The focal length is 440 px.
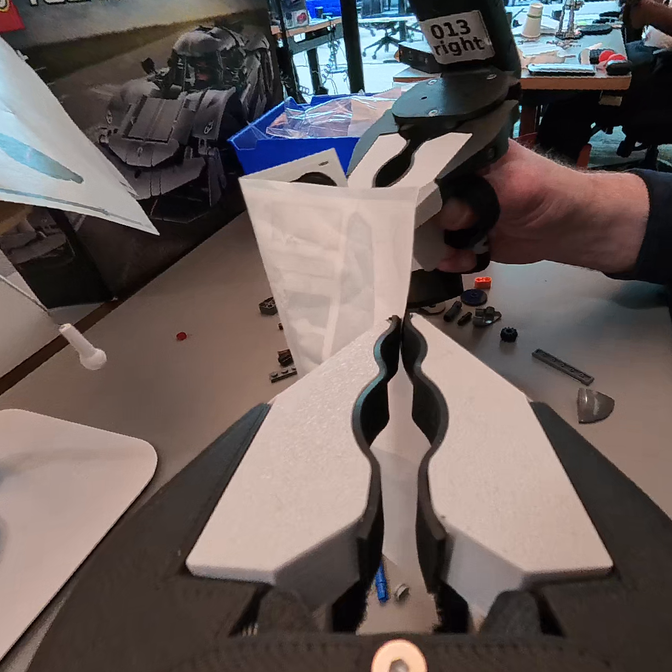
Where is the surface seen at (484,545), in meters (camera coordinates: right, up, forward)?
(0.023, -0.032, 0.061)

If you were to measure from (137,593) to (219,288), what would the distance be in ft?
1.401

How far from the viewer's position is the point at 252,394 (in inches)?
13.42

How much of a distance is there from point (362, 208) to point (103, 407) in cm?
29.0

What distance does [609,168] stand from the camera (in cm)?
208.3

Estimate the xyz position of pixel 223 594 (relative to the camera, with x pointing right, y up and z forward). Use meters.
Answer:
(-0.015, -0.036, 0.061)

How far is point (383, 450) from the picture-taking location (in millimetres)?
226

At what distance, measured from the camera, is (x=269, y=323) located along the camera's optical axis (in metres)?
0.413

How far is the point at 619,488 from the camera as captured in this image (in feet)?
0.220

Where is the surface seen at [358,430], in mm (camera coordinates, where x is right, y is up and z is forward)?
(5, -19, 89)

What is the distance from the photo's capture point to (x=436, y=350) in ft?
0.361

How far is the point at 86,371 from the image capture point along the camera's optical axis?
1.302 ft

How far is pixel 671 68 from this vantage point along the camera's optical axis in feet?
4.751

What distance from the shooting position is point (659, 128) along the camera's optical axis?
62.37 inches
